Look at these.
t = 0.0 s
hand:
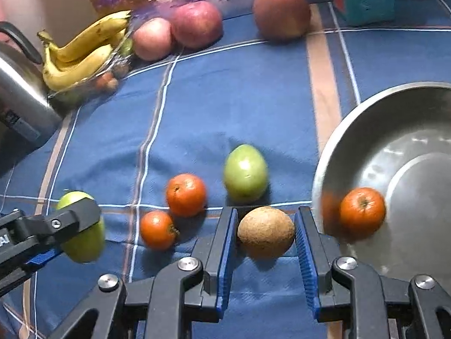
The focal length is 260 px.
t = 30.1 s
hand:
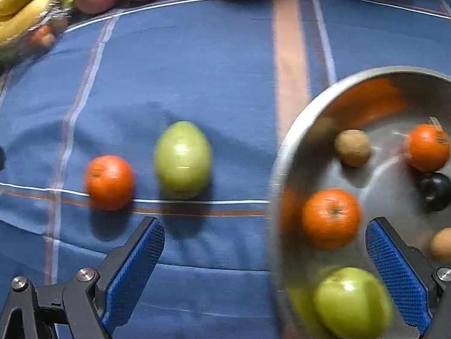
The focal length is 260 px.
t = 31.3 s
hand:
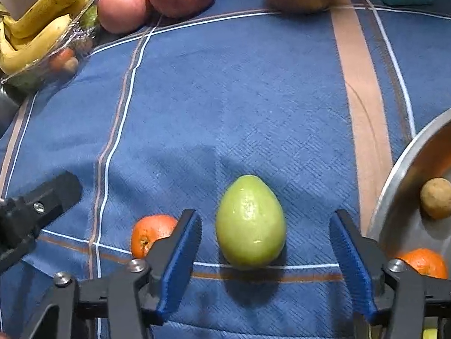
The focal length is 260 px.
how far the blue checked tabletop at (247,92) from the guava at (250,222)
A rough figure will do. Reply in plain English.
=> Between the blue checked tabletop at (247,92) and the guava at (250,222), the distance is 4 inches.
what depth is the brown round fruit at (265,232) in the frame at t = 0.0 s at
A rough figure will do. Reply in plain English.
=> The brown round fruit at (265,232) in the frame at t = 0.0 s is at a depth of 4 inches.
